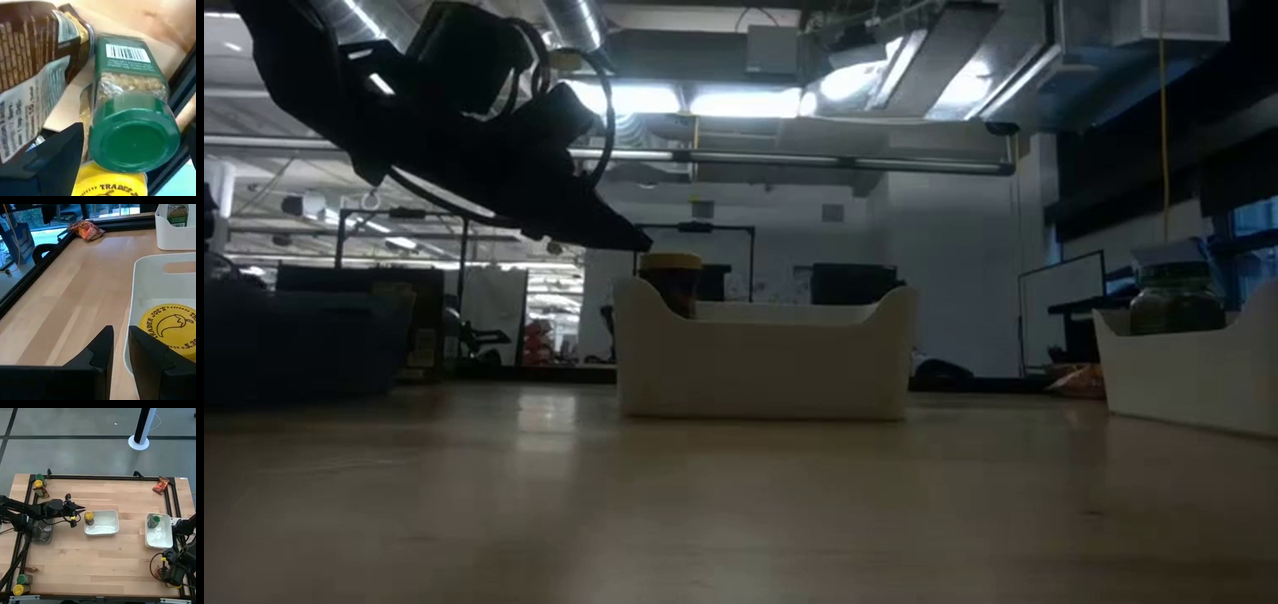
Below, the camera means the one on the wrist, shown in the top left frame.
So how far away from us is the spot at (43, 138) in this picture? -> That's 24.2 cm.
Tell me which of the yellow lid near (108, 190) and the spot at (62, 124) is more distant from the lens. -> The more distant is the spot at (62, 124).
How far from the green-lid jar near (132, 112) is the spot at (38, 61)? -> Straight line: 5.3 cm.
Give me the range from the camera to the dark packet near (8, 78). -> About 8.8 cm.
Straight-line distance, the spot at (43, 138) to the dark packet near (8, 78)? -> 16.6 cm or so.
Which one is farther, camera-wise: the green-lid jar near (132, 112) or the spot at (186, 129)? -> The spot at (186, 129) lies farther out.
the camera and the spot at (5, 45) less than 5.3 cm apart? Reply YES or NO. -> NO
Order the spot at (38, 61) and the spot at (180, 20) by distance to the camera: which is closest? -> The spot at (38, 61) is closer.
